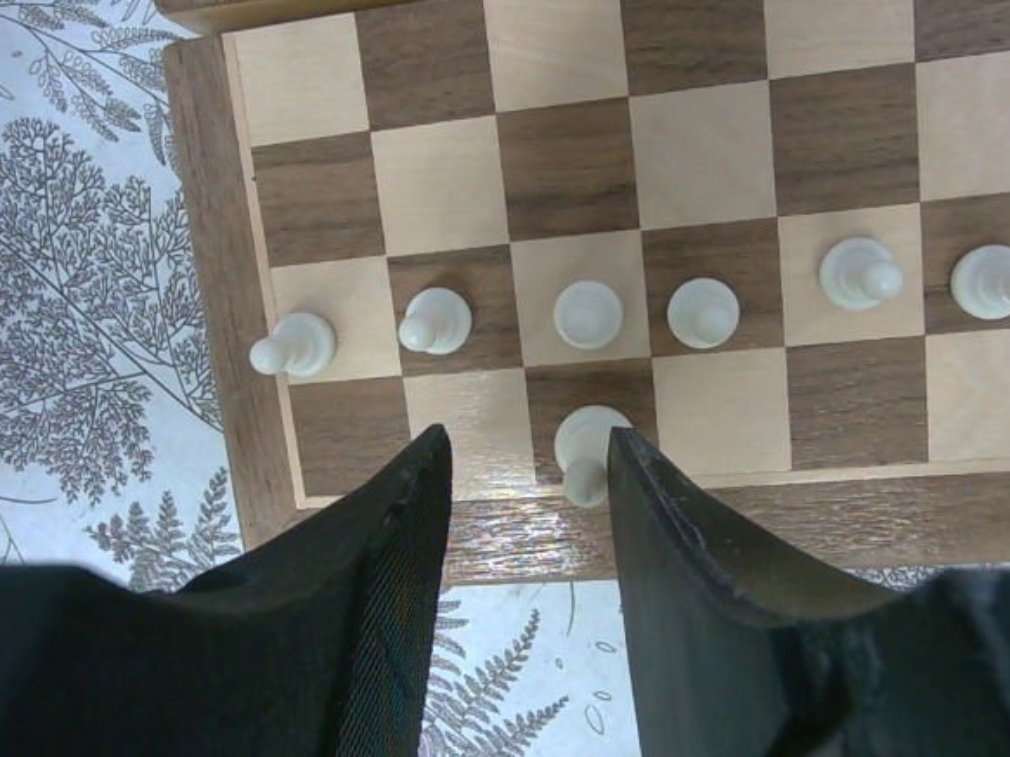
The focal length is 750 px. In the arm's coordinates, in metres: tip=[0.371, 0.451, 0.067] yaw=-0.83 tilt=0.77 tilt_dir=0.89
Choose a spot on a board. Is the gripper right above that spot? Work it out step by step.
Board: at (929, 89)
Where the gripper would land: (553, 408)
Offset right in the image ≈ 0.082 m
Offset up in the image ≈ 0.072 m
Image right, in the arm's axes = (cos(yaw), sin(yaw)) = (cos(-0.83), sin(-0.83)) = (0.675, -0.738)
Image up, in the arm's axes = (-sin(yaw), cos(yaw)) = (0.738, 0.675)
Move = offset right · image right + offset up · image up = 0.082 · (0.675, -0.738) + 0.072 · (0.738, 0.675) = (0.108, -0.012) m
Goal = tip + move = (0.371, 0.451) + (0.108, -0.012) = (0.479, 0.439) m
Distance to move = √(0.108² + (-0.012)²) = 0.109 m
Lined up (within 0.02 m)? 0.109 ≥ 0.02, so no
